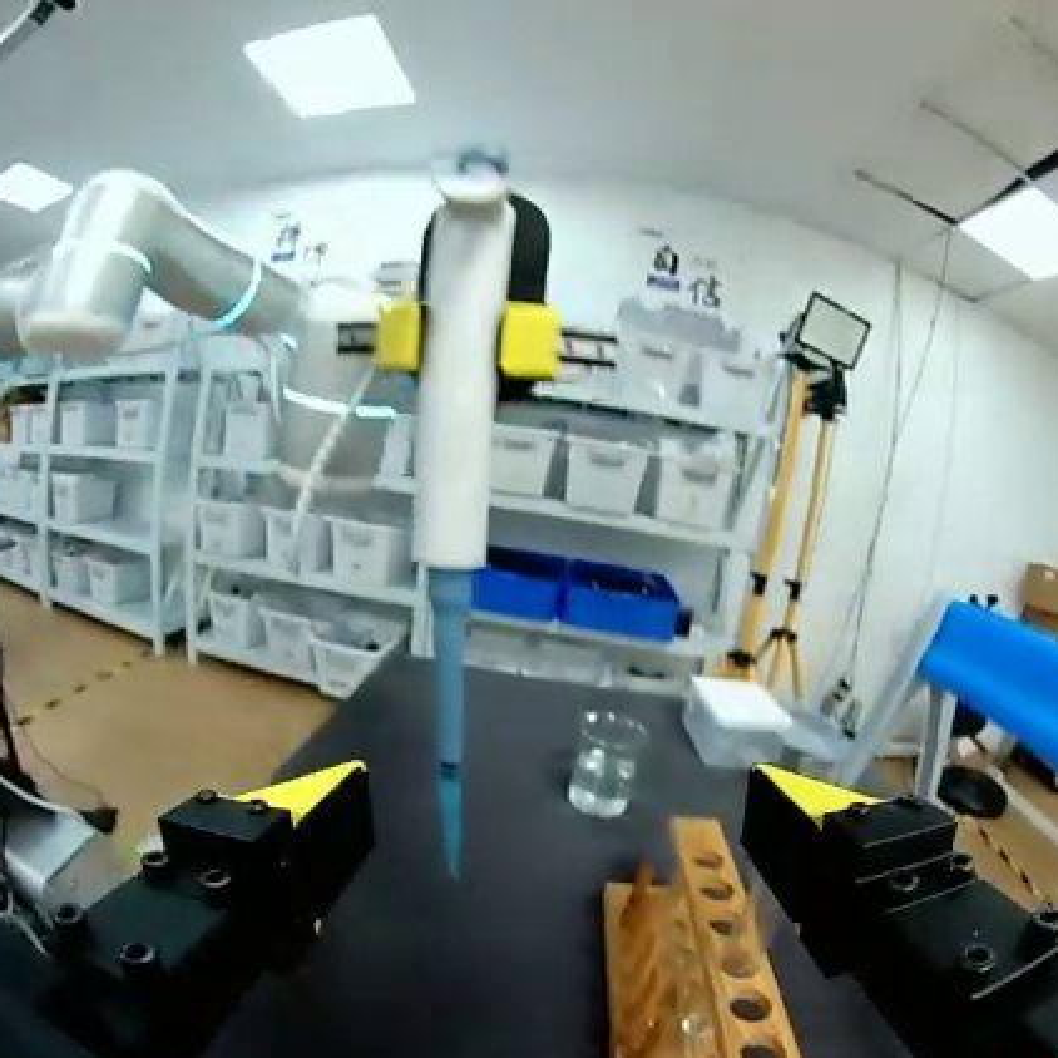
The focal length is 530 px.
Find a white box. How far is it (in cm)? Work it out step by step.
Pixel: (605, 470)
Opposite edges: (570, 470), (639, 481)
Size in pixels = √((639 - 570)² + (481 - 470)²) = 70 px
True size ≈ 23.8 cm
Depth = focal length × true size / size in pixels = 530 × 23.8 / 70 = 180.2 cm
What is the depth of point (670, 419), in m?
2.065
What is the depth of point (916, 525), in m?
2.362
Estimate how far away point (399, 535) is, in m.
1.973
